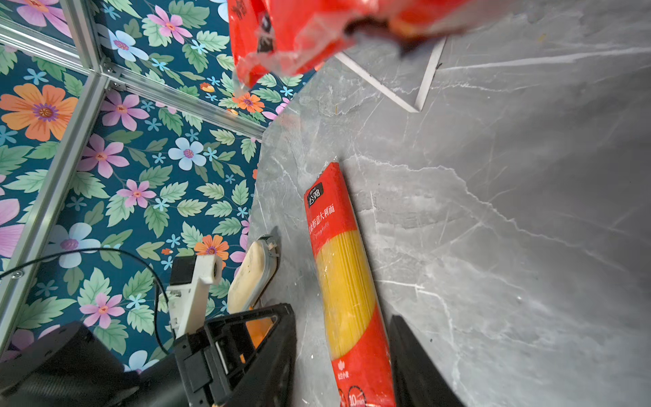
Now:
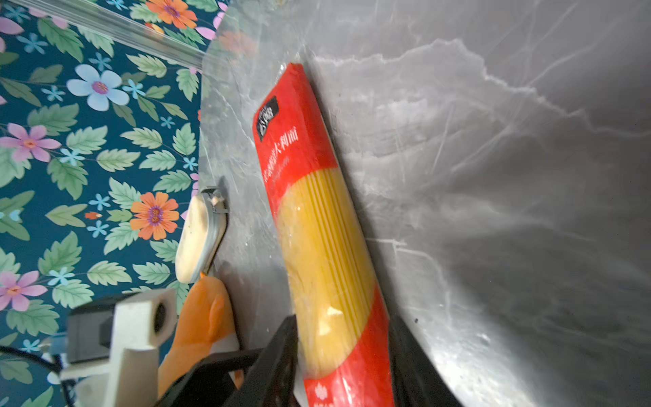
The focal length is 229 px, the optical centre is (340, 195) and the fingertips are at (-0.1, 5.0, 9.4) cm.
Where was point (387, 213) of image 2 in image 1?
[411, 266]
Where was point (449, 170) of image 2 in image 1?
[449, 242]
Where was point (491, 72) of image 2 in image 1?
[470, 190]
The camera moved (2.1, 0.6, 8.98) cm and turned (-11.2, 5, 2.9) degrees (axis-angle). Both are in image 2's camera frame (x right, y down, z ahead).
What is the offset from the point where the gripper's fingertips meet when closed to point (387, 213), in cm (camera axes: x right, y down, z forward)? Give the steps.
Match in image 1: (411, 266)
Lens distortion: small
Without the rotation = (411, 266) rotated by (11.2, -5, -2.9) degrees = (390, 215)
Shift in x = 390 − 387 = 3 px, too small to triangulate
Depth by eye ≈ 14.1 cm
Right of the camera = (x − centre x) × depth / focal length = (387 − 340) × 14.1 / 229 = 2.9 cm
Down from the camera = (y − centre y) × depth / focal length = (213 − 195) × 14.1 / 229 = 1.1 cm
From the fingertips = (right, down, depth) − fingertips = (2.9, 1.1, 14.1) − (-0.1, 5.0, 9.4) = (3.0, -3.9, 4.7) cm
Between the fingers? no
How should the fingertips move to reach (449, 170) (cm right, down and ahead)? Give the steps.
Match in image 1: (449, 242)
Lens distortion: small
Without the rotation = (449, 242) rotated by (11.2, -5, -2.9) degrees = (425, 191)
Shift in x = 425 − 449 = -24 px
Pixels from centre = 425 − 340 = 85 px
Depth = (focal length × move right − pixels from centre × move ahead) / shift = (229 × 2.1 − 85 × 8.98) / (-24) = (480.9 − 763.3) / (-24) = -282.4 / (-24) = 11.8 cm
Right of the camera = (x − centre x) × depth / focal length = (449 − 340) × 11.8 / 229 = 5.6 cm
Down from the camera = (y − centre y) × depth / focal length = (170 − 195) × 11.8 / 229 = -1.3 cm
From the fingertips = (right, down, depth) − fingertips = (5.6, -1.3, 11.8) − (-0.1, 5.0, 9.4) = (5.7, -6.3, 2.4) cm
Between the fingers? no
